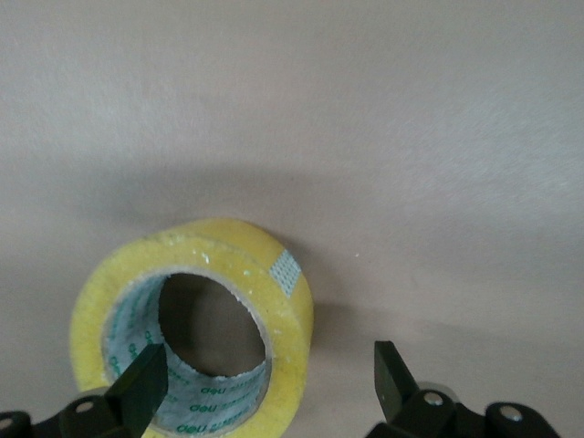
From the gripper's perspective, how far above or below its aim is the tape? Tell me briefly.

Estimate: 22 mm down.

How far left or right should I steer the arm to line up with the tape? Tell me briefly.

Should be 7 mm left.

